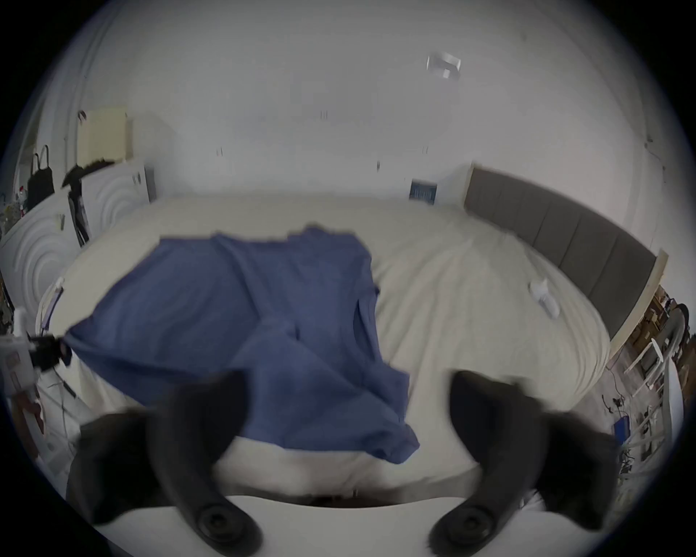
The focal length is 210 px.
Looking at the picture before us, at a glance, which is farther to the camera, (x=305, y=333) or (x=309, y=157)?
(x=309, y=157)

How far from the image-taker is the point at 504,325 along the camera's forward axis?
0.324m

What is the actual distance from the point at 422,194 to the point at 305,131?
0.809 meters

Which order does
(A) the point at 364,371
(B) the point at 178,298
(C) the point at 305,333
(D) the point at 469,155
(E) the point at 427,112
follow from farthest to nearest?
(D) the point at 469,155
(E) the point at 427,112
(B) the point at 178,298
(C) the point at 305,333
(A) the point at 364,371

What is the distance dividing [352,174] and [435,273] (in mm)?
915

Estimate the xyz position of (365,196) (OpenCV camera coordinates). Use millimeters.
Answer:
(88, -433, 1020)

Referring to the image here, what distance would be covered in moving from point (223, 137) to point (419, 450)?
4.986 ft

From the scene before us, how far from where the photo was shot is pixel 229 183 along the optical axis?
106.7cm

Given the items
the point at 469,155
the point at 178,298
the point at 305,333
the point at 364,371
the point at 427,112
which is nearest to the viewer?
the point at 364,371

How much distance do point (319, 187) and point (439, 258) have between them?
907 mm

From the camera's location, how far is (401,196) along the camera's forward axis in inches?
47.26

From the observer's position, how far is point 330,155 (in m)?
1.043

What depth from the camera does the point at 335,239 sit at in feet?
1.615

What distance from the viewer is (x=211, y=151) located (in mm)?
932

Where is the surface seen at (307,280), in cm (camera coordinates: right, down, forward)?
(-7.3, 0.3, 36.3)

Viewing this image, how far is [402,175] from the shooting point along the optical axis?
1.128m

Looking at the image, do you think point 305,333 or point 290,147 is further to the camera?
point 290,147

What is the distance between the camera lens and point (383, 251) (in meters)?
0.500

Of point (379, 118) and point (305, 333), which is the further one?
point (379, 118)

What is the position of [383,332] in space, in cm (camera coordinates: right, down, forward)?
(5.3, 8.1, 30.1)

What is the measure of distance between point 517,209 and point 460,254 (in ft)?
1.697

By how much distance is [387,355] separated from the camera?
0.881 feet

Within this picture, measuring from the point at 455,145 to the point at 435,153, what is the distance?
0.156m
